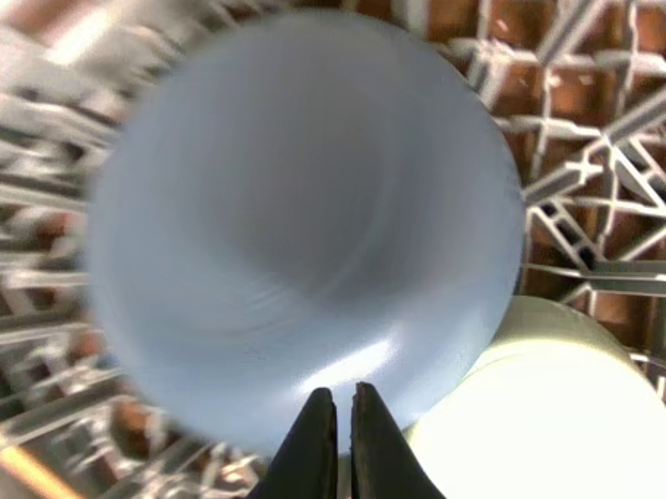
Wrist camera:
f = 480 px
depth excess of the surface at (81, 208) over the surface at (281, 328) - 12 centimeters
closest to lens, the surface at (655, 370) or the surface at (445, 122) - the surface at (445, 122)
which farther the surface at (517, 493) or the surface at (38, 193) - the surface at (38, 193)
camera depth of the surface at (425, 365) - 16 centimeters
